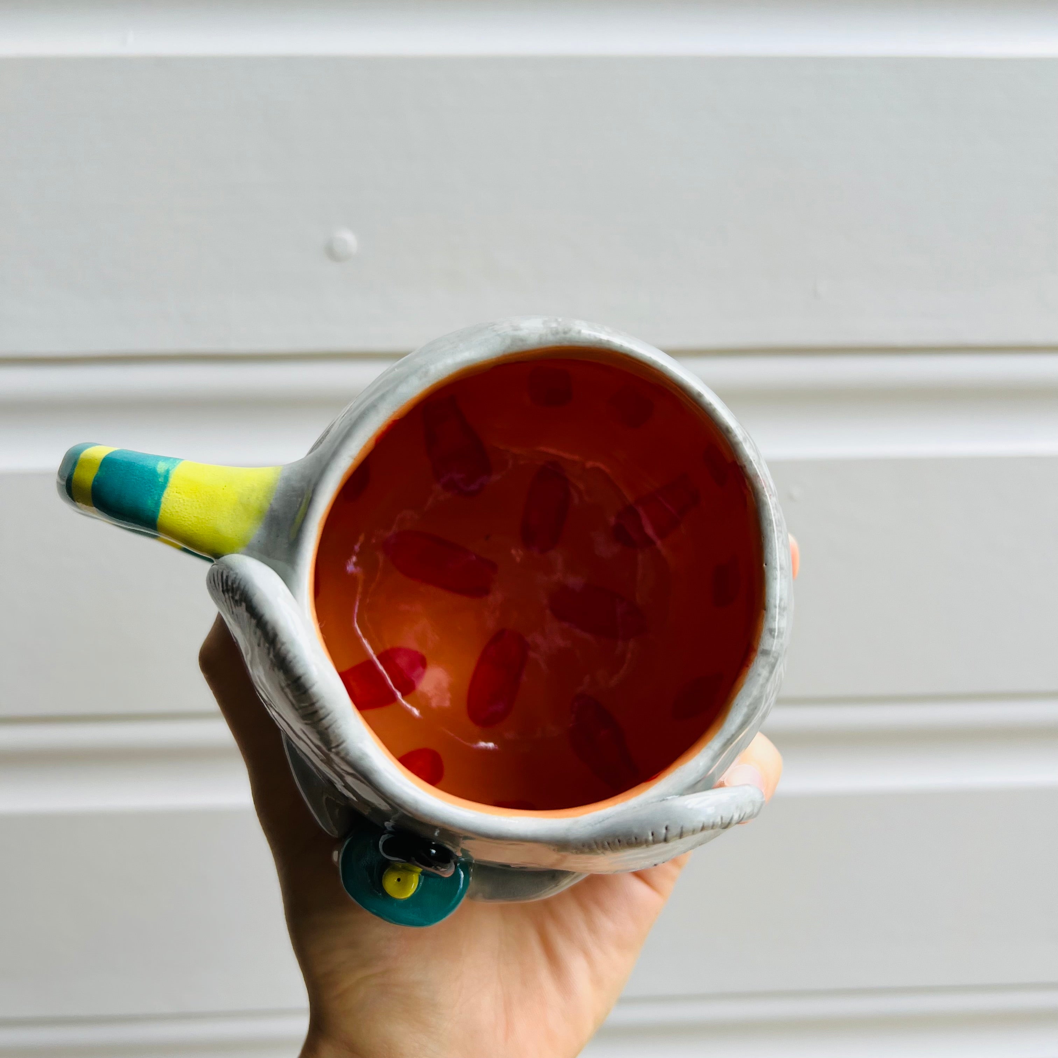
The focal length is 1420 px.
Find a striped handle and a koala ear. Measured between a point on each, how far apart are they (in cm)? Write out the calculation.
Striped handle: pixel (168, 497), depth ≈ 23.2 cm
Koala ear: pixel (669, 826), depth ≈ 21.5 cm
Gap in the image plane ≈ 9.5 cm
Depth gap = 23.2 − 21.5 = 1.7 cm
Total distance = √(gap in the image plane² + depth gap²) = √(9.5² + 1.7²) = 9.7 cm
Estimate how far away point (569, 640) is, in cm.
30.8
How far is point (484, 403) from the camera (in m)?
0.298
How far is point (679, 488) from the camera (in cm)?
29.1
